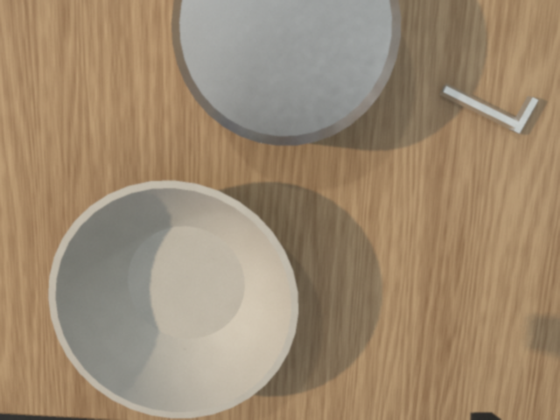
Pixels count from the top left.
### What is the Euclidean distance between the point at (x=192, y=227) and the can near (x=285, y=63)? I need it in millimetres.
88 millimeters.

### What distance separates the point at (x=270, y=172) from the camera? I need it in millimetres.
236 millimeters.

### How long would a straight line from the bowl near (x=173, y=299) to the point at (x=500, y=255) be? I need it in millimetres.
152 millimeters.

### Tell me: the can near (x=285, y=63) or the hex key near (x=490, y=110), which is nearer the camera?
The can.

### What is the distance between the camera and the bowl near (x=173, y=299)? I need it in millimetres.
246 millimeters.

